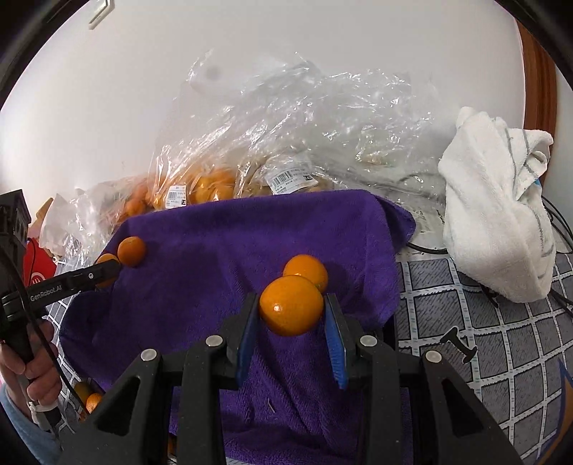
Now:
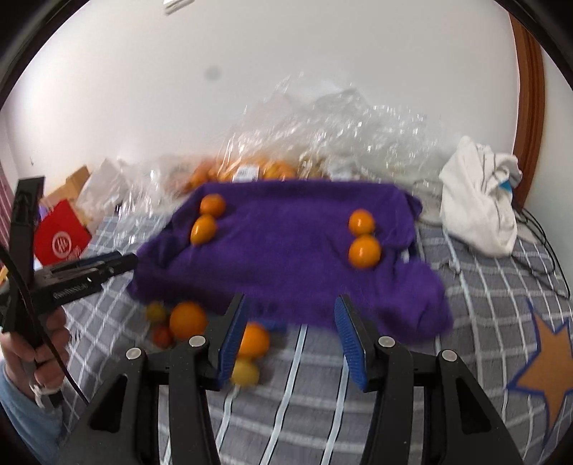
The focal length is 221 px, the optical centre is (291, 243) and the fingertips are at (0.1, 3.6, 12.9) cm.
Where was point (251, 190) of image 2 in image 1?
[174, 222]
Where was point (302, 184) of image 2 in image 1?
[229, 207]
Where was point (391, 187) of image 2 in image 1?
[362, 195]
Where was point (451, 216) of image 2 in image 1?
[464, 238]
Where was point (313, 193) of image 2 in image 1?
[247, 219]
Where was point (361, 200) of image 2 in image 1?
[314, 223]
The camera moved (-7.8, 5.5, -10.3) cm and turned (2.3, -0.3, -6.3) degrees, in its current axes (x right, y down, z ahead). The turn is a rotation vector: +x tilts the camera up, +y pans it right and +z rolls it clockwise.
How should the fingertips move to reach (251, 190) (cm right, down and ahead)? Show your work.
In image 1: (174, 222)
Lens distortion: too large to triangulate
Depth ≈ 34.9 cm
Right of the camera ≈ -6.5 cm
Down from the camera ≈ -8.6 cm
Offset = (right, down, depth) - fingertips = (-6.5, -8.6, 34.9) - (0.1, 3.6, 12.9) = (-6.6, -12.2, 22.0) cm
If I closed now, would that point be between the fingertips? no
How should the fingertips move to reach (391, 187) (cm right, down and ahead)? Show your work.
In image 1: (362, 195)
Lens distortion: too large to triangulate
Depth ≈ 28.8 cm
Right of the camera ≈ 14.4 cm
Down from the camera ≈ -8.1 cm
Offset = (right, down, depth) - fingertips = (14.4, -8.1, 28.8) - (0.1, 3.6, 12.9) = (14.3, -11.7, 15.9) cm
If I closed now, would that point be between the fingertips? no
